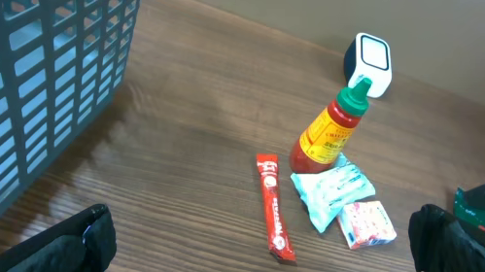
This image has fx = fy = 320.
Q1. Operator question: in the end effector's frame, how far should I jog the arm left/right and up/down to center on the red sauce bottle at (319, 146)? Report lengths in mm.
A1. right by 73 millimeters, down by 166 millimeters

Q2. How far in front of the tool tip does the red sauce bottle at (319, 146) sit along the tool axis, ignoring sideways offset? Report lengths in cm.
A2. approximately 30.1 centimeters

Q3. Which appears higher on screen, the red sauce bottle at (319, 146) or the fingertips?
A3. the red sauce bottle at (319, 146)

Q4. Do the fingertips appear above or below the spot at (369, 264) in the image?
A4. above

